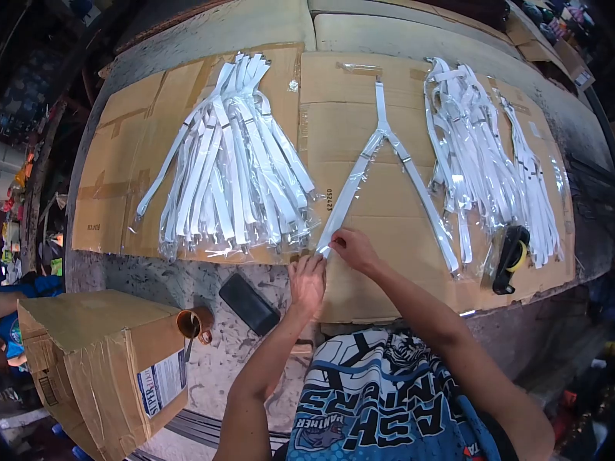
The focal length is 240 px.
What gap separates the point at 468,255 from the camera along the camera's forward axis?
516mm

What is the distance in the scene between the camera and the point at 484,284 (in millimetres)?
499

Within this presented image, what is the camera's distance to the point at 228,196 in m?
0.569

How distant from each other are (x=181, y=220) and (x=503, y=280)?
0.849m

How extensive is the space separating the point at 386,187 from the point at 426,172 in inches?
5.15

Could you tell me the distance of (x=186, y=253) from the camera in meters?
0.580

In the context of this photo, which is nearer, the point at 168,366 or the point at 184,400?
the point at 168,366

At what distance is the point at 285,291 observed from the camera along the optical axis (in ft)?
1.877

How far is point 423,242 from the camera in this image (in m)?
0.552

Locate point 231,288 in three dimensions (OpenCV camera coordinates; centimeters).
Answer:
(-19.5, 14.8, 57.5)

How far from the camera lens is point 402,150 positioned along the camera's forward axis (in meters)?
0.581

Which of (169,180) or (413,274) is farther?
(169,180)

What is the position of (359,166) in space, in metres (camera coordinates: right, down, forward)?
(0.133, -0.162, 0.580)

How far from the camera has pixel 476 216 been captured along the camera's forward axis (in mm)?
532

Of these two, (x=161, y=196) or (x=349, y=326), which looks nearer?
(x=349, y=326)

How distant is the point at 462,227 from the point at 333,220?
1.174ft

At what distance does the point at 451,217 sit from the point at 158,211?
82.3 cm

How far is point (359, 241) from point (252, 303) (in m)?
0.307

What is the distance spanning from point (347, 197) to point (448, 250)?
0.300 metres

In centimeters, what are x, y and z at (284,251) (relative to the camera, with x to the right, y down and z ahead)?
(-5.5, 5.1, 56.5)

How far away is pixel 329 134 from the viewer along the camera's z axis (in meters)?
0.604
